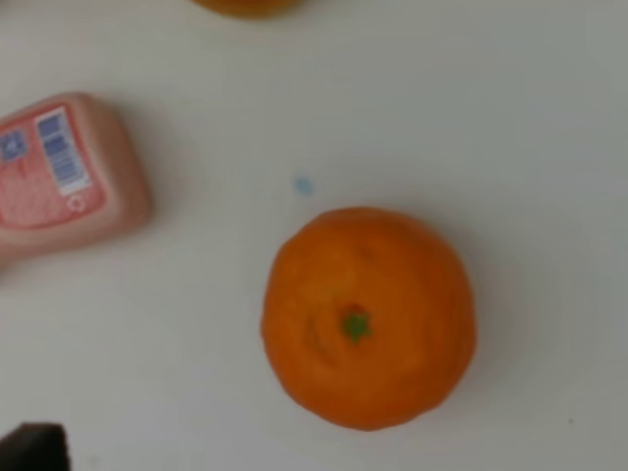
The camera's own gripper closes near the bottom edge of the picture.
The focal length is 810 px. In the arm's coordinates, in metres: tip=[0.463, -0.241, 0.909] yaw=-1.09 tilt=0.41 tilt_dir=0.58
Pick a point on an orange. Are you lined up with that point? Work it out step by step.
Orange: pixel (368, 320)
Where the gripper would land: (383, 355)
Offset right in the picture ≈ -0.005 m
Offset up in the picture ≈ 0.010 m
Picture right, in the arm's axes = (cos(yaw), sin(yaw)) = (cos(-1.09), sin(-1.09)) = (0.462, -0.887)
Picture up, in the arm's axes = (-sin(yaw), cos(yaw)) = (0.887, 0.462)
Move = offset right × picture right + offset up × picture up = -0.005 × (0.462, -0.887) + 0.010 × (0.887, 0.462) = (0.007, 0.009) m
New position = tip + move = (0.463, -0.241) + (0.007, 0.009) = (0.470, -0.232) m
Length of the move = √(0.007² + 0.009²) = 0.011 m
Lined up (within 0.02 m)? 0.011 < 0.02, so yes
